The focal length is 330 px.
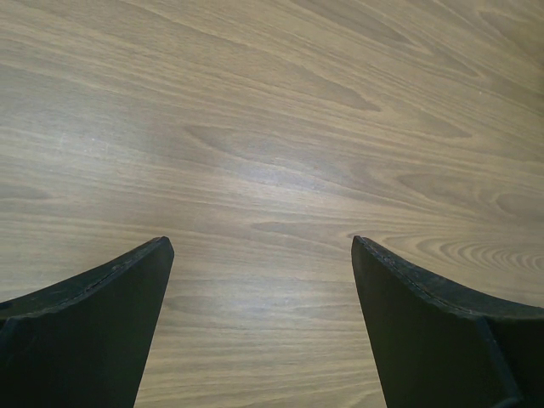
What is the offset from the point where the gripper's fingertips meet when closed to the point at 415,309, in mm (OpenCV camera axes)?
(43, 11, -62)

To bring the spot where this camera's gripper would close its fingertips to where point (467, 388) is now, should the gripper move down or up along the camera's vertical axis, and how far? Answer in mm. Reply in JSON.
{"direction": "down", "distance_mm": 21}

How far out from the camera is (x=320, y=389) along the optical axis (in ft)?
1.028

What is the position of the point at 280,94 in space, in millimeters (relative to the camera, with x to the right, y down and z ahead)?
(6, -99, 290)

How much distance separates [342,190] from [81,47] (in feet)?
0.780

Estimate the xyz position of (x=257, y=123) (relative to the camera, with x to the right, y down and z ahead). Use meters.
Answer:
(-0.015, -0.072, 0.282)

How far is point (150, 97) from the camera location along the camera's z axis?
248 mm

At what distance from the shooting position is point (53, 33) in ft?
0.732

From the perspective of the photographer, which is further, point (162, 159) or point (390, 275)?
point (162, 159)

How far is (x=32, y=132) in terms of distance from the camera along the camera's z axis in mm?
220

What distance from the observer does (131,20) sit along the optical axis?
0.793 ft

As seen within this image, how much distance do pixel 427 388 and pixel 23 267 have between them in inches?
9.75

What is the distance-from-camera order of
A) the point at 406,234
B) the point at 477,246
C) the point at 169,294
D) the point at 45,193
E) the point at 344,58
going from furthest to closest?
the point at 477,246, the point at 406,234, the point at 344,58, the point at 169,294, the point at 45,193

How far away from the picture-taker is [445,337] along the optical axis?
7.3 cm

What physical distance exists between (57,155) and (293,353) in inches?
9.77

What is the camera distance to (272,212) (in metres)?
0.289

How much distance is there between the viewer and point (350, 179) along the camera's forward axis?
1.052ft

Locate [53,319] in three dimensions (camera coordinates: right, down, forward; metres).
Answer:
(-0.048, 0.024, 0.072)

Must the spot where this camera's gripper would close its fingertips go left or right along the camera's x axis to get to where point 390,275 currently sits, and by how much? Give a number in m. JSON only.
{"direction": "right", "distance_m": 0.043}

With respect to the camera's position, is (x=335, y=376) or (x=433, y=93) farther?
(x=433, y=93)

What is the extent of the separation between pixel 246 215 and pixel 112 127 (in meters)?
0.120

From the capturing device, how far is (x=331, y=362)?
0.317 m

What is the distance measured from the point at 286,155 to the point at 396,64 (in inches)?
6.30

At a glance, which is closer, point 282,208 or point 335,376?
point 282,208

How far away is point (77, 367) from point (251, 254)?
204 millimetres

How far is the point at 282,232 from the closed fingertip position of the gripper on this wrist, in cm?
14.5

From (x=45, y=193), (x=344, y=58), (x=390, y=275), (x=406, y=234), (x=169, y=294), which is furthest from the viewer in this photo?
(x=406, y=234)
